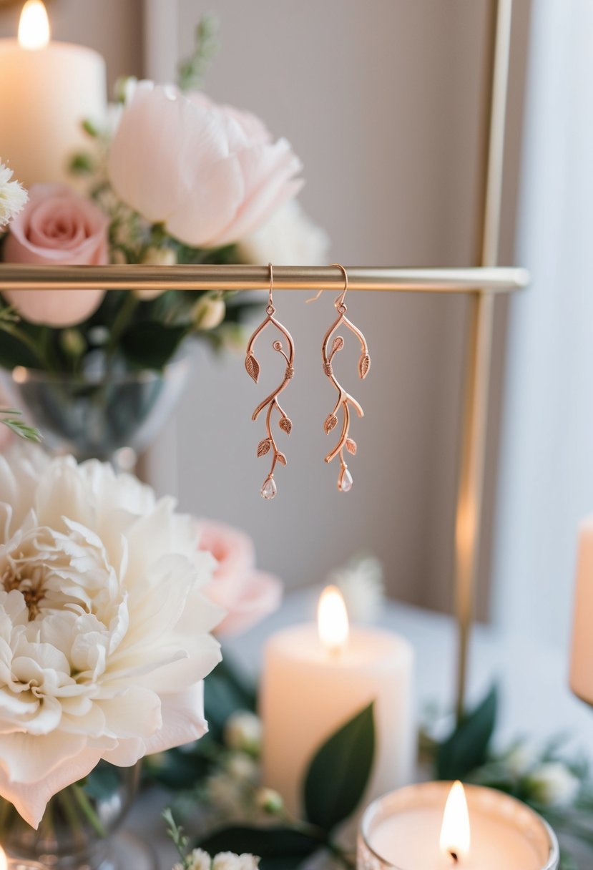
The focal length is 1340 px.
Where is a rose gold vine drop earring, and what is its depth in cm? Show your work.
Pixel: (275, 393)
Endpoints: (271, 265), (271, 498)
Size in pixels = 498 - 265 = 233 px
Actual size: about 6.9 cm
Depth = focal length * actual size / size in pixels = 1340 * 6.9 / 233 = 39.7 cm
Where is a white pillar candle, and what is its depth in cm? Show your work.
Pixel: (334, 699)
Endpoints: (289, 810), (367, 629)
Size in pixels = sqrt((367 - 289)^2 + (810 - 629)^2) = 197 px
Actual size: about 7.9 cm
Depth = focal length * actual size / size in pixels = 1340 * 7.9 / 197 = 53.7 cm
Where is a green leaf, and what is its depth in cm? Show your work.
Pixel: (340, 772)
Endpoints: (317, 825), (372, 702)
Size in pixels = sqrt((372 - 317)^2 + (825 - 702)^2) = 135 px
Actual size: about 5.0 cm
Depth = focal length * actual size / size in pixels = 1340 * 5.0 / 135 = 49.6 cm
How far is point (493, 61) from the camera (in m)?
0.515
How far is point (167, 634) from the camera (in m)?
0.409
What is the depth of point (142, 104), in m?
0.441
